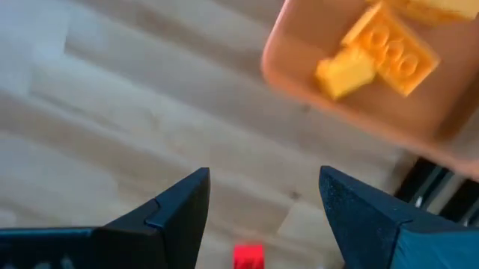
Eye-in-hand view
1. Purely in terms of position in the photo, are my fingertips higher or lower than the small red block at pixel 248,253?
Higher
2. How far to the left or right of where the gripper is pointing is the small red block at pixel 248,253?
Left 0.006m
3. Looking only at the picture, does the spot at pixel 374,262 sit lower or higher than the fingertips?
Lower
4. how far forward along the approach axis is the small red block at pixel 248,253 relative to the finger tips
0.106m
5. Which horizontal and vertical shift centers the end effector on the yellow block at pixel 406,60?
Right 0.113m; up 0.045m
